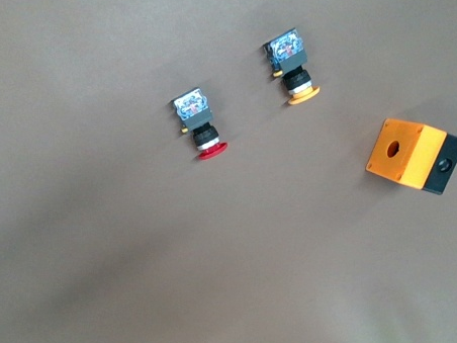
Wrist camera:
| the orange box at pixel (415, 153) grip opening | 10 cm |
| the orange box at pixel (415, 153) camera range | 45 cm |
